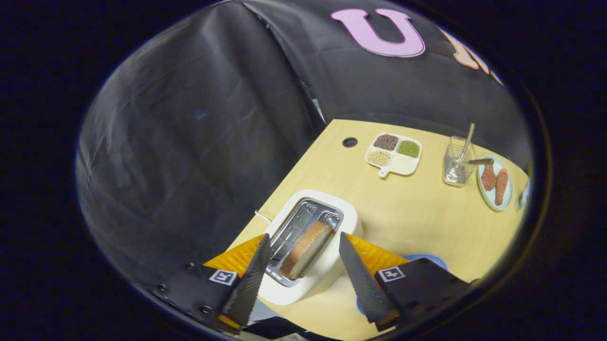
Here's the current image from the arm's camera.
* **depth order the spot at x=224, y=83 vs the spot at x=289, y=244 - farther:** spot at x=224, y=83
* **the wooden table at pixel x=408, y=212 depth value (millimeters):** 300
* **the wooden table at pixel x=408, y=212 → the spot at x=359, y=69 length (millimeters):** 561
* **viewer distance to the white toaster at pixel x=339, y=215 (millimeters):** 202
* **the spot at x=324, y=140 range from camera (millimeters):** 611
